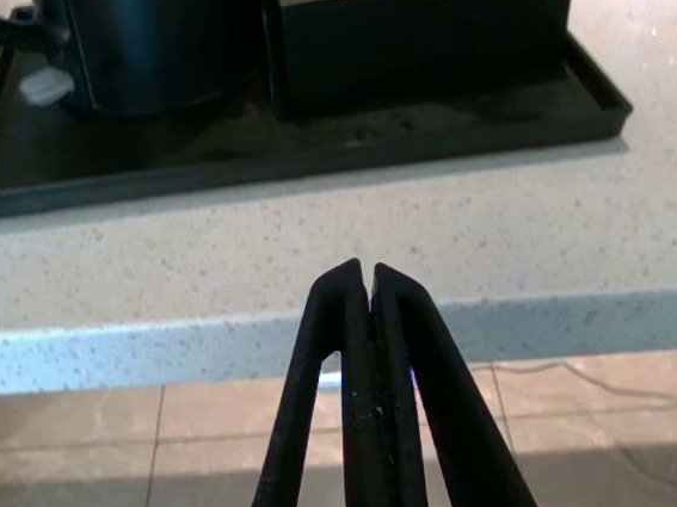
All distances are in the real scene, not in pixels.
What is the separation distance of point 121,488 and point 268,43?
105.4cm

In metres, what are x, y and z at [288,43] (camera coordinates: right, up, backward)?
(-0.029, 0.116, -0.446)

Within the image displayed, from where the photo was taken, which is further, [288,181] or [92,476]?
[92,476]

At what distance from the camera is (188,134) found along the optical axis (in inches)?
17.91

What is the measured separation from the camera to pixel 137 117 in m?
0.472

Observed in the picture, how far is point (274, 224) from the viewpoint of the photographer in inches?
15.31

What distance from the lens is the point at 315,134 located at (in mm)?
446

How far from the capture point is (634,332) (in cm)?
35.4

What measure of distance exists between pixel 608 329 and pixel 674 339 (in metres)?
0.032

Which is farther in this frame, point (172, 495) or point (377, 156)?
point (172, 495)

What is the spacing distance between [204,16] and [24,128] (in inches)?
5.03

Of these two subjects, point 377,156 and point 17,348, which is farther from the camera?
point 377,156

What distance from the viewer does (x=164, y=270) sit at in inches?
14.43

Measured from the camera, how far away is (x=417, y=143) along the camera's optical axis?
41.5 cm

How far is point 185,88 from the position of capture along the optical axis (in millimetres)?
467

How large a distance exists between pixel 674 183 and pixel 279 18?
22.4 centimetres

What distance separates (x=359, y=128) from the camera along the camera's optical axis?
44.8 centimetres

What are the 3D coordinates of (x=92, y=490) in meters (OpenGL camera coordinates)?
(-0.433, -0.413, -1.312)

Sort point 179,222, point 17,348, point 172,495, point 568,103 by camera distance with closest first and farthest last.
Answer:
point 17,348
point 179,222
point 568,103
point 172,495

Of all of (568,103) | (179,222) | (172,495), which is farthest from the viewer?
(172,495)

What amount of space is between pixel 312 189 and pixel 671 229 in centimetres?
17.4

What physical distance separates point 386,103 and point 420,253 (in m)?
0.132

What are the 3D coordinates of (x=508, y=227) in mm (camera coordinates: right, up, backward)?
(79, 12, -378)
